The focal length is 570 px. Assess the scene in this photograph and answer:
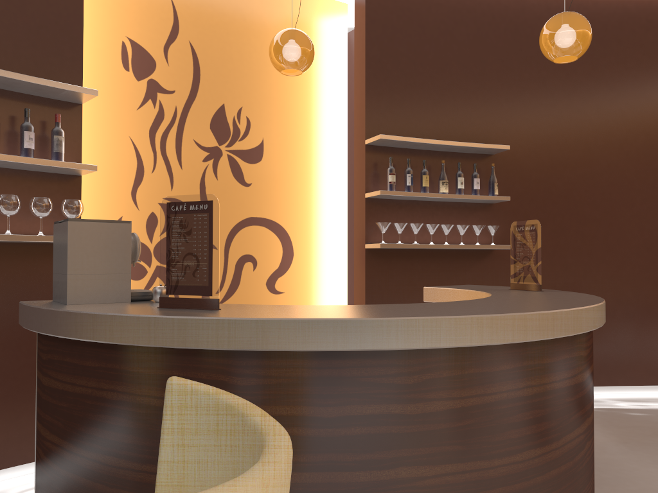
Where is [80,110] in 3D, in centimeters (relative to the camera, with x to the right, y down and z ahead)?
(-154, -84, 353)

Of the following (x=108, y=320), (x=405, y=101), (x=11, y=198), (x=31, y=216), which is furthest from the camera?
(x=405, y=101)

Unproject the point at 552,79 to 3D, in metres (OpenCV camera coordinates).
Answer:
(2.09, -1.56, 5.33)

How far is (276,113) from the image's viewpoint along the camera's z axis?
515 centimetres

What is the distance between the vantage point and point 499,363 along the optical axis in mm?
1938

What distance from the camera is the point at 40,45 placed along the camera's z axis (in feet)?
11.1

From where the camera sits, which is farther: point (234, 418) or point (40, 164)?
point (40, 164)

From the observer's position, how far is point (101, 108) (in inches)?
171

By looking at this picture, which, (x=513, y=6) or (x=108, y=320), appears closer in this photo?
(x=108, y=320)

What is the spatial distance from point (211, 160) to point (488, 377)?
3472 mm

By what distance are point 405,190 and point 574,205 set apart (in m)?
1.77

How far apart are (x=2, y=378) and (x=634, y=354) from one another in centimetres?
519

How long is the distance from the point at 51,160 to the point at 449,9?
11.9 feet

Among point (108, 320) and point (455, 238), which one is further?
point (455, 238)

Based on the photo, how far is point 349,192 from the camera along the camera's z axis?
6.25m

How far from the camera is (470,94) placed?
5.13 meters

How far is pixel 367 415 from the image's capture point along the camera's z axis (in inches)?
70.4

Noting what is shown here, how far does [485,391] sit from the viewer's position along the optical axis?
1.91m

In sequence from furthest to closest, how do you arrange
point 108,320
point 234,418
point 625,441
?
point 625,441 → point 108,320 → point 234,418

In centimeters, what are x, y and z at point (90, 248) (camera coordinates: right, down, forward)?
(-95, 1, 228)

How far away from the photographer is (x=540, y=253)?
3262 millimetres

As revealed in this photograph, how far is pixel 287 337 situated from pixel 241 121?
3571mm

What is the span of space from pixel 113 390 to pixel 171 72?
3352 mm
